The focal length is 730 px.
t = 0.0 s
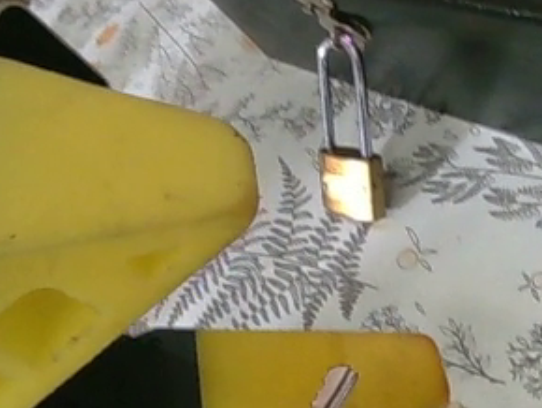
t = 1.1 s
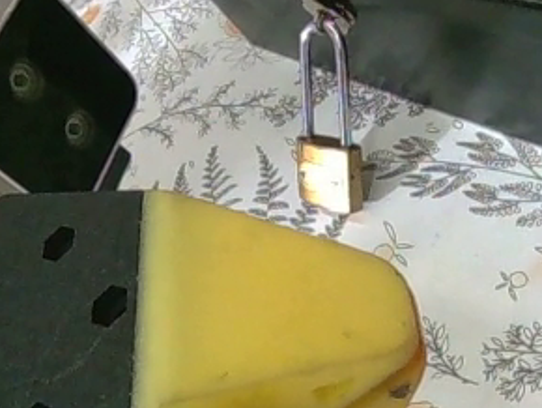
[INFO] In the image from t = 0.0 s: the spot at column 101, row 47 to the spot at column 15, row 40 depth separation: 35.9cm
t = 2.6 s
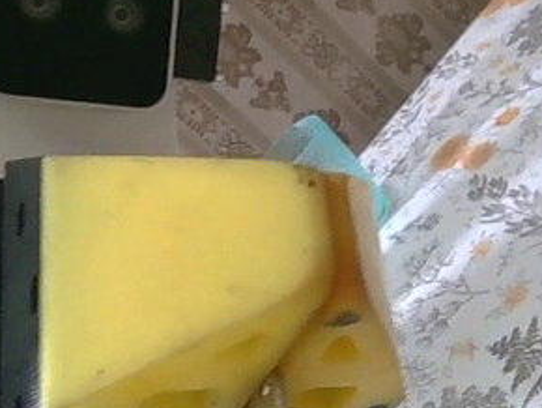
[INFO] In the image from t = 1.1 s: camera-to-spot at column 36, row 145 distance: 15.8cm
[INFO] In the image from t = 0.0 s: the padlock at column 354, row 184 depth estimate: 29.1cm
